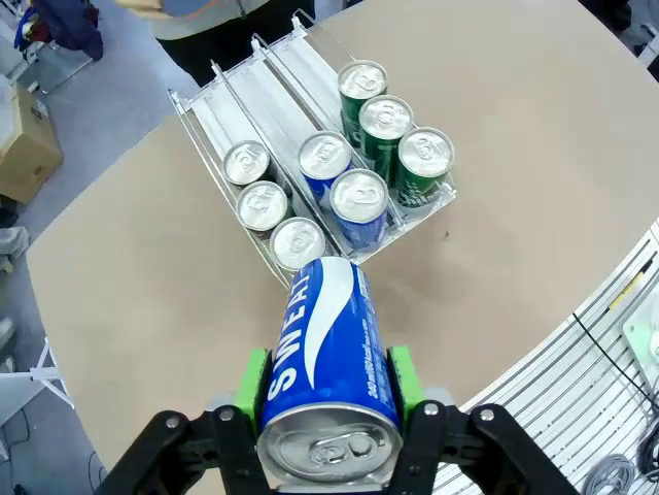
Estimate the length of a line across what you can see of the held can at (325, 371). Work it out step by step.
True span ≈ 4.2 cm
Opposite edges: (272, 369), (388, 375)
Span in the image = √((388 - 272)² + (375 - 369)²) = 116 px
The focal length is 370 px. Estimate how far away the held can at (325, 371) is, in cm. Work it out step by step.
Depth = focal length × true span / span in the image = 370 × 4.2 / 116 = 13.4 cm
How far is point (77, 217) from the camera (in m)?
0.536
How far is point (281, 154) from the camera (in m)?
0.499
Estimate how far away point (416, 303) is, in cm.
44.2
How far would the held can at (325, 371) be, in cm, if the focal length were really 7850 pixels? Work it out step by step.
Depth = focal length × true span / span in the image = 7850 × 4.2 / 116 = 284.2 cm
